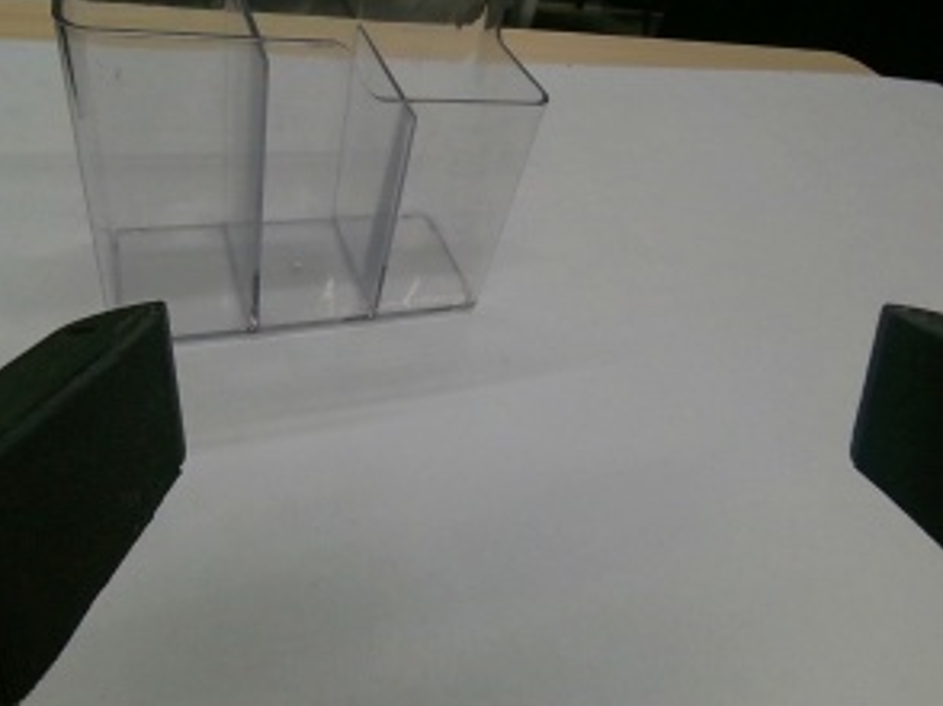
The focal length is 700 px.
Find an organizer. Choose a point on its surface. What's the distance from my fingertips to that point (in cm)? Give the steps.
Where the fingertips would meet: at (533, 333), depth ≈ 11.2 cm
Organizer: at (309, 104), depth ≈ 17.9 cm
Forward = object depth - fingertip depth = 17.9 - 11.2 = 6.7 cm
Right of the fingertips ≈ -5.2 cm
Down from the fingertips ≈ -5.8 cm
Distance = √(forward² + right² + down²) = √(6.7² + (-5.2)² + (-5.8)²) = 10.3 cm
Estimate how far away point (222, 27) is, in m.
0.219
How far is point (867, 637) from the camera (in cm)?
20.3
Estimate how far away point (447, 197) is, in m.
0.220
